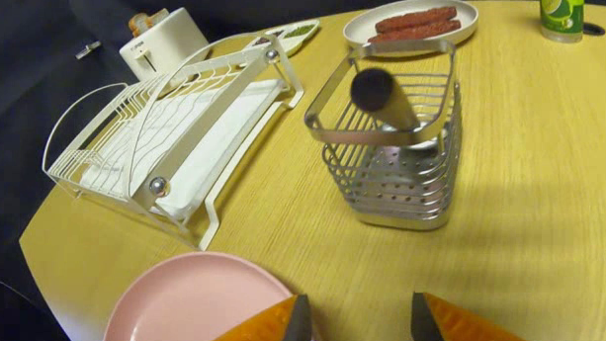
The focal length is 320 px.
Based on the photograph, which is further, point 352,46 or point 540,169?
point 352,46

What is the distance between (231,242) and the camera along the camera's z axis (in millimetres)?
265

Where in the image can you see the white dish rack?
[174, 134]

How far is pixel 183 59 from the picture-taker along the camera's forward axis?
604 millimetres

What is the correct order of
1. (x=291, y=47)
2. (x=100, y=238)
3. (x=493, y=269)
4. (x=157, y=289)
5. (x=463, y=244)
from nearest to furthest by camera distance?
(x=493, y=269) < (x=463, y=244) < (x=157, y=289) < (x=100, y=238) < (x=291, y=47)

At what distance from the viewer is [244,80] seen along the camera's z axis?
0.312m

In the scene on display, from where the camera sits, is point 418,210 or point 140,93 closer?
point 418,210

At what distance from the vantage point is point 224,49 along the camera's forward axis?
72.7 cm

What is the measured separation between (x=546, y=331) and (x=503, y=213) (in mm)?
95

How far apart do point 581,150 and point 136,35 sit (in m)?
0.787

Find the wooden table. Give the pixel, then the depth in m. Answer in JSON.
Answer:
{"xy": [590, 198], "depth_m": 0.153}

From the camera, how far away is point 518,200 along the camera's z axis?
18.1 cm

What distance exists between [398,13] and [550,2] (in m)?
0.259

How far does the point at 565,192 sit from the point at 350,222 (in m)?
0.158

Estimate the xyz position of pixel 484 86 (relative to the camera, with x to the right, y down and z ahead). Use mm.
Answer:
(178, -98, 276)

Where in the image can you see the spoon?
(385, 99)

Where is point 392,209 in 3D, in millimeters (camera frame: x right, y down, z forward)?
(57, 29, 200)

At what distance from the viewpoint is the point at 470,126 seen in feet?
0.812

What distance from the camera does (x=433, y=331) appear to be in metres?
0.100

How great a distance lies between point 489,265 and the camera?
0.162m

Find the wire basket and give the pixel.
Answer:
(396,184)

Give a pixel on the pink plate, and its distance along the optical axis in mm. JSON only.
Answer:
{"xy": [184, 311], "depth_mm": 225}
